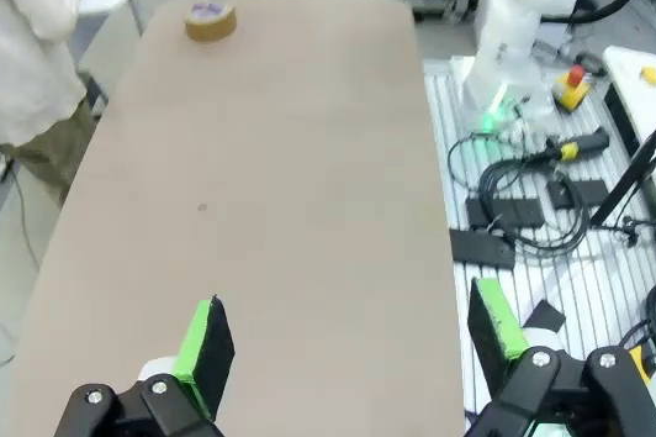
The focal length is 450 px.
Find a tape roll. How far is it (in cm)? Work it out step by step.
Location: (211, 22)
Opposite edges: (185, 22), (236, 22)
Apparent span = 236 - 185 = 51 px
Physical span: about 10.5 cm
Distance = focal length * physical span / apparent span = 450 * 10.5 / 51 = 92.6 cm
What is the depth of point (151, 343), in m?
0.518
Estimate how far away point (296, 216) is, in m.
0.631
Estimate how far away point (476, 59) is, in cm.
88.7
